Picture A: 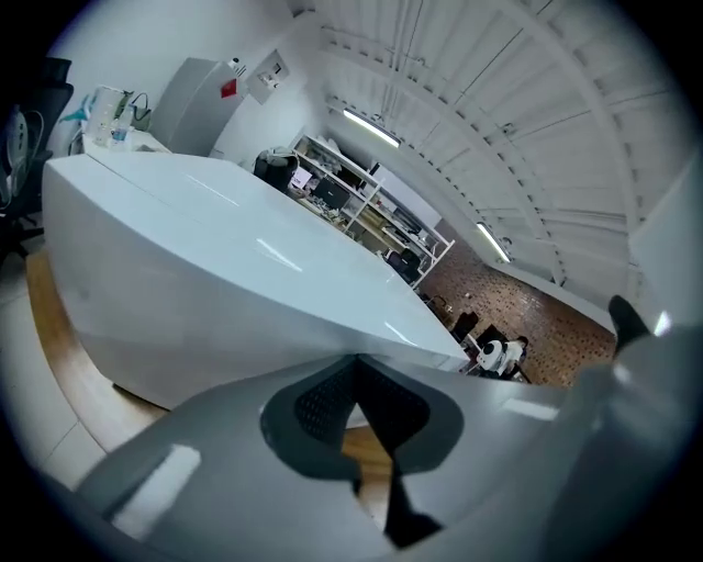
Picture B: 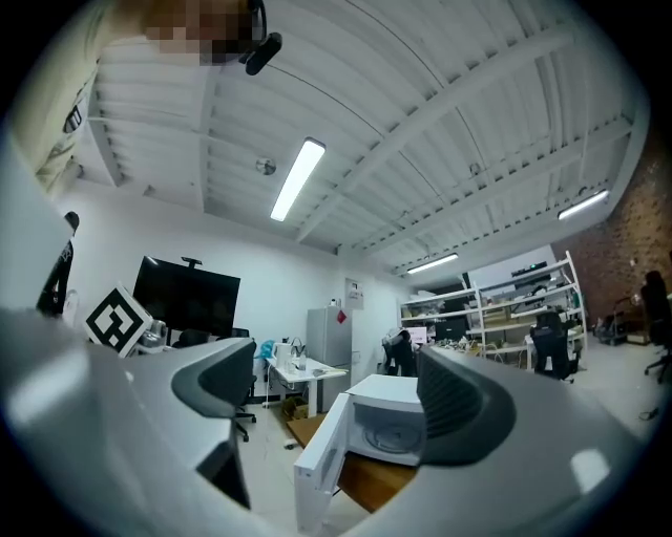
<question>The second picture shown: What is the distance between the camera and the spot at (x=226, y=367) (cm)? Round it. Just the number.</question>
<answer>6</answer>
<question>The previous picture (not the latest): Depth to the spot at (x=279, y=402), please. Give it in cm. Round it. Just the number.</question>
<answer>5</answer>
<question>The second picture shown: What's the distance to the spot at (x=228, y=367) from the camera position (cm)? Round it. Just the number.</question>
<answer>6</answer>
